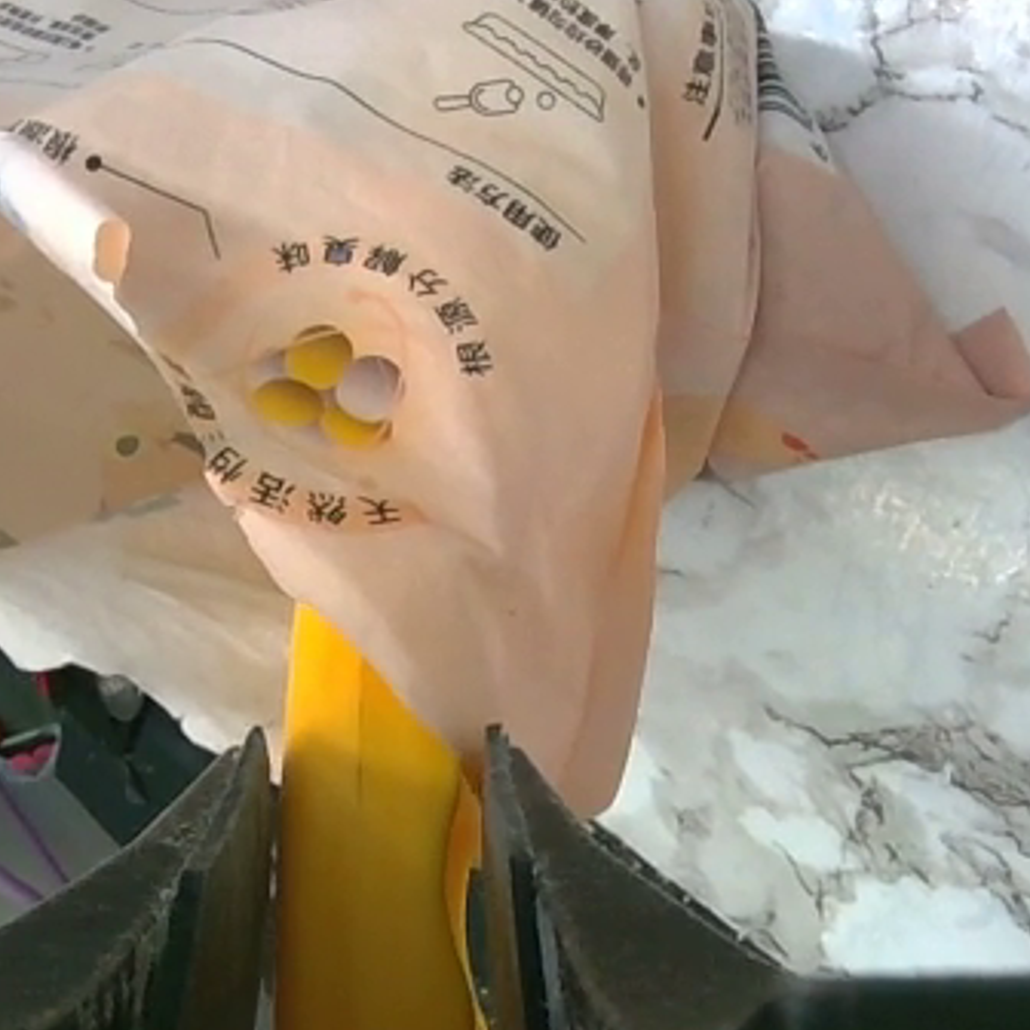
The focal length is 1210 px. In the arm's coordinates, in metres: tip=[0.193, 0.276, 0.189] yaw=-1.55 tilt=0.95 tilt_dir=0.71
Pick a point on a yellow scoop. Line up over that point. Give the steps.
Yellow scoop: pixel (378, 1025)
Going straight down, the gripper lands at: (375, 775)
Gap right in the image ≈ 0.014 m
Gap up in the image ≈ -0.022 m
Image right, in the arm's axes = (cos(yaw), sin(yaw)) = (cos(-1.55), sin(-1.55)) = (0.021, -1.000)
Image up, in the arm's axes = (-sin(yaw), cos(yaw)) = (1.000, 0.021)
Move = gap right × image right + gap up × image up = 0.014 × (0.021, -1.000) + (-0.022) × (1.000, 0.021) = (-0.022, -0.014) m
New position = tip + move = (0.193, 0.276) + (-0.022, -0.014) = (0.171, 0.262) m
Length of the move = √((-0.022)² + (-0.014)²) = 0.026 m
Already lined up (within 0.02 m)? 0.026 ≥ 0.02, so no
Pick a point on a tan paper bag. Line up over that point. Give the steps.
Tan paper bag: pixel (461, 188)
Going straight down, the gripper lands at: (375, 775)
Gap right in the image ≈ -0.010 m, ignoring height (the point only appears right of the landing spot because of the viewpoint)
Gap up in the image ≈ 0.073 m
Image right, in the arm's axes = (cos(yaw), sin(yaw)) = (cos(-1.55), sin(-1.55)) = (0.021, -1.000)
Image up, in the arm's axes = (-sin(yaw), cos(yaw)) = (1.000, 0.021)
Move = gap right × image right + gap up × image up = -0.010 × (0.021, -1.000) + 0.073 × (1.000, 0.021) = (0.073, 0.012) m
New position = tip + move = (0.193, 0.276) + (0.073, 0.012) = (0.266, 0.288) m
Length of the move = √(0.073² + 0.012²) = 0.074 m
Already lined up (within 0.02 m)? 0.074 ≥ 0.02, so no
